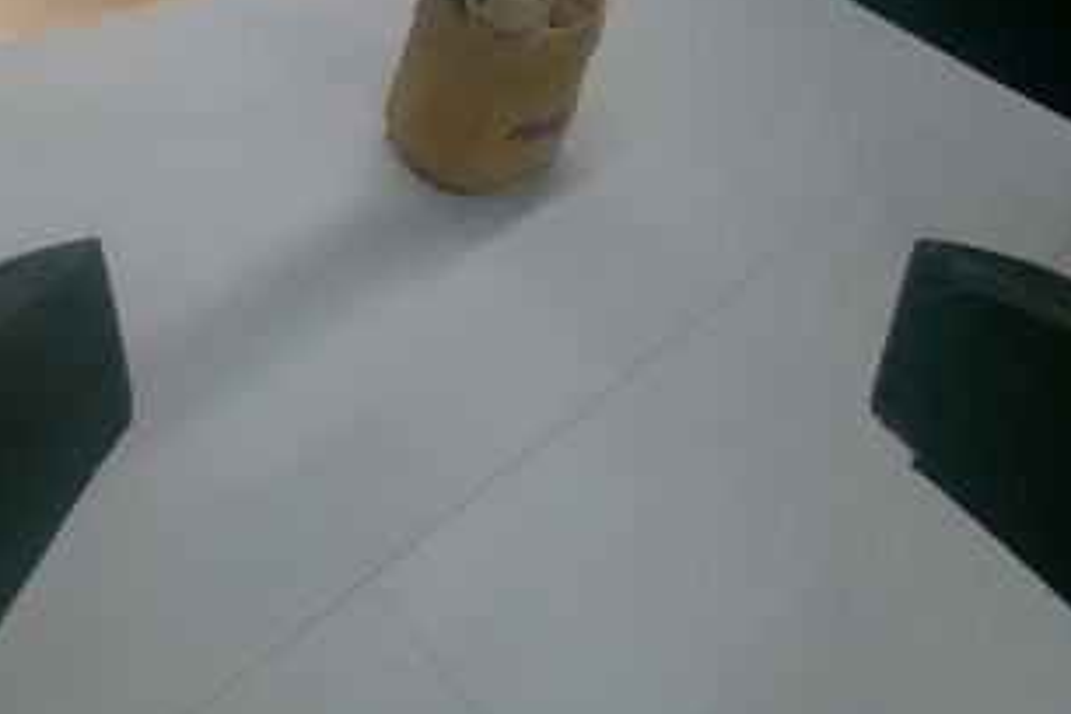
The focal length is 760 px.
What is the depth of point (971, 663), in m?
0.242
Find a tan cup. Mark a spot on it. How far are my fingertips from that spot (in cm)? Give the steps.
Where the fingertips would meet: pixel (485, 303), depth ≈ 10.8 cm
Tan cup: pixel (498, 89), depth ≈ 29.6 cm
Forward = object depth − fingertip depth = 29.6 − 10.8 = 18.8 cm
Right of the fingertips ≈ 1.4 cm
Down from the fingertips ≈ -9.2 cm
Distance = √(forward² + right² + down²) = √(18.8² + 1.4² + (-9.2)²) = 21.0 cm
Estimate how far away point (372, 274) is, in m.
0.298
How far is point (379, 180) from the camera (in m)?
0.334
